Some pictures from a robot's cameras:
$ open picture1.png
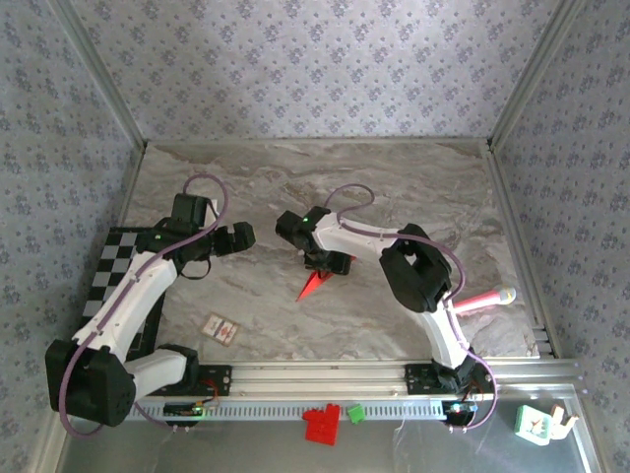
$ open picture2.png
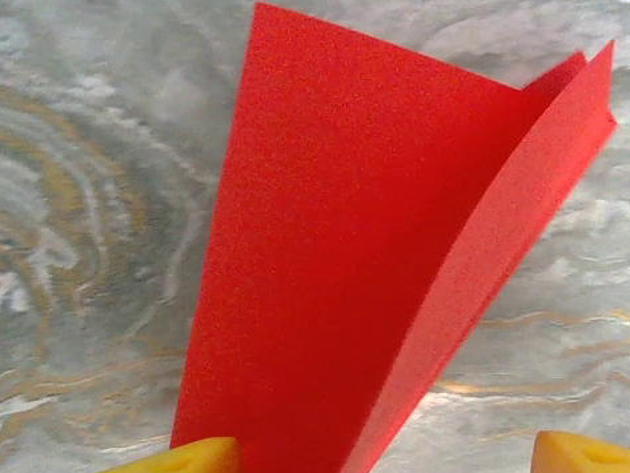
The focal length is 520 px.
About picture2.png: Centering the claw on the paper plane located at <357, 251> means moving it 0.6 centimeters to the left and 2.9 centimeters up.
